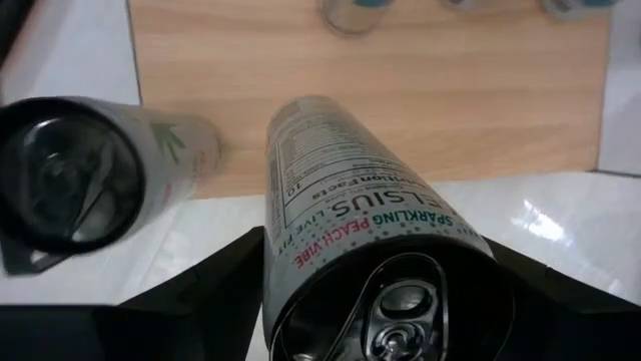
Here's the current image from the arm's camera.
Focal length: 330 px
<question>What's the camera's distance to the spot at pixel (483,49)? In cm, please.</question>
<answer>27.8 cm from the camera.</answer>
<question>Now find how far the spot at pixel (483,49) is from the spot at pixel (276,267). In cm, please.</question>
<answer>It's about 28.5 cm.</answer>
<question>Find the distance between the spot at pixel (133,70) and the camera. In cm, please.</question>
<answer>28.9 cm, roughly.</answer>
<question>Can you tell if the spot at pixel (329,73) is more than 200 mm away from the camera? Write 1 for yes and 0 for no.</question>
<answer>1</answer>
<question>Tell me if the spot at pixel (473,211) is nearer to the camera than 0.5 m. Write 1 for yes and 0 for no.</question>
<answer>1</answer>
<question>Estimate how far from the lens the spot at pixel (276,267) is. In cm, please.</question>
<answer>Around 7.6 cm.</answer>
